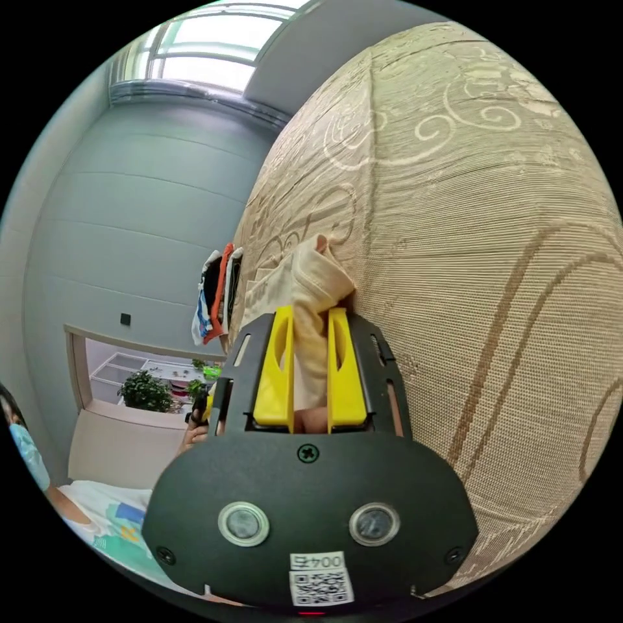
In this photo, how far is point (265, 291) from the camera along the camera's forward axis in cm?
33.2

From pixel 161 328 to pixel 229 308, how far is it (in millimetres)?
1391

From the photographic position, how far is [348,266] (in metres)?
0.175

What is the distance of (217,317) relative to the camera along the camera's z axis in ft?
2.363

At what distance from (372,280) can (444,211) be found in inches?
3.20

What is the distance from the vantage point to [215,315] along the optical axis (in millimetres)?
707

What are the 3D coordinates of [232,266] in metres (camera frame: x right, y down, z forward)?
(-0.379, -0.234, 0.785)

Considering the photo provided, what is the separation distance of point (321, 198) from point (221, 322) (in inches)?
26.31

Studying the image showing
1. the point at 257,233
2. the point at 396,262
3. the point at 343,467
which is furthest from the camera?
the point at 257,233

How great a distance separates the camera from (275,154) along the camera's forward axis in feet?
2.802

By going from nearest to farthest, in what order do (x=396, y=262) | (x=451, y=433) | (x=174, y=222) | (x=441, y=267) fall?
1. (x=451, y=433)
2. (x=441, y=267)
3. (x=396, y=262)
4. (x=174, y=222)

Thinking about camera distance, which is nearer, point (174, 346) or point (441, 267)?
point (441, 267)

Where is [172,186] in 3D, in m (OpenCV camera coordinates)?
(-1.384, -1.275, 1.178)

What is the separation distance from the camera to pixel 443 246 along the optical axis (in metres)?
0.100

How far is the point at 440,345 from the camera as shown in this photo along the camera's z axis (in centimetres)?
9.4

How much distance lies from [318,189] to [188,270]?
1.768 metres

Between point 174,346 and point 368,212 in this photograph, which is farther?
point 174,346

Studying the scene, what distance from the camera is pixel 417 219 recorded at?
118mm

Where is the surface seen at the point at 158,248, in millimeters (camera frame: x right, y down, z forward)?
(-1487, -652, 1288)

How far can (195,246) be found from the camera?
1.486 meters

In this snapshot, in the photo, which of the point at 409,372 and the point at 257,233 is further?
the point at 257,233

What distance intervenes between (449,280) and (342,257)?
11.3cm

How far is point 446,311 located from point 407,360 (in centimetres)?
4.2
